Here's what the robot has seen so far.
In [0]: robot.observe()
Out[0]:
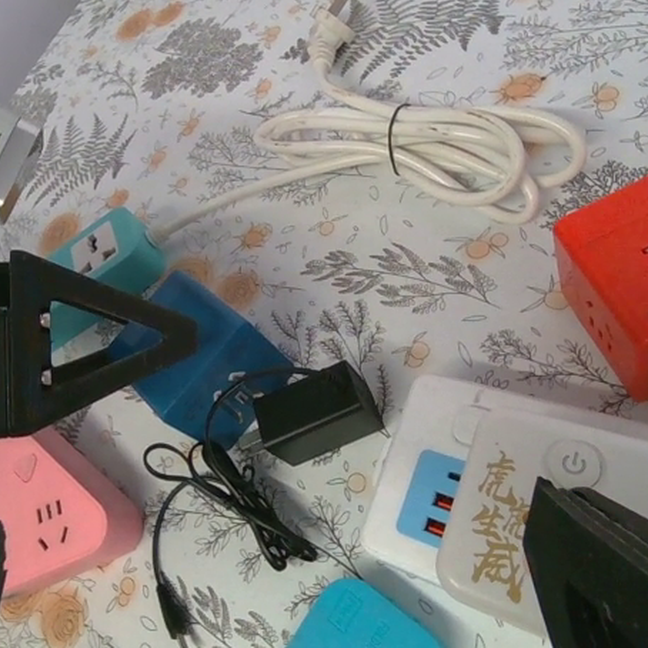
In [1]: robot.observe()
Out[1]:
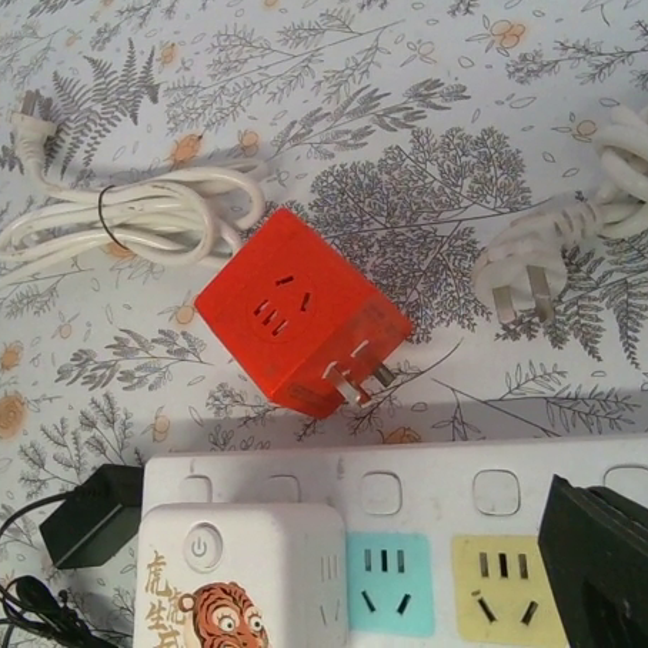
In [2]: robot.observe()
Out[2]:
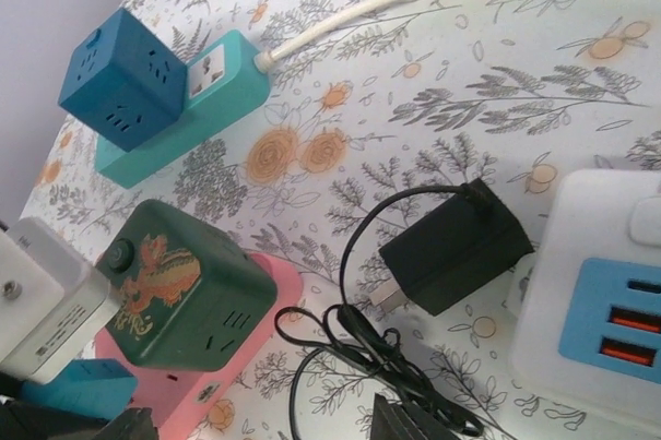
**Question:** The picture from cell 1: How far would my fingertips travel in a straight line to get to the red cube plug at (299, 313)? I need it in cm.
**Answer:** Estimated at 14.6 cm.

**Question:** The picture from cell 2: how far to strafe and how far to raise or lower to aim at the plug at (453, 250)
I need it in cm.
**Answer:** Roughly 6.6 cm to the right and 0.2 cm up.

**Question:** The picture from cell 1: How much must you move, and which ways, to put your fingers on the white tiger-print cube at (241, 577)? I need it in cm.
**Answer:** Approximately 1.0 cm to the left, 8.2 cm down and 6.2 cm forward.

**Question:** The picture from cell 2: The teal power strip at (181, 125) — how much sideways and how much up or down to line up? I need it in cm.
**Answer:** The offset is 6.9 cm to the left and 1.8 cm up.

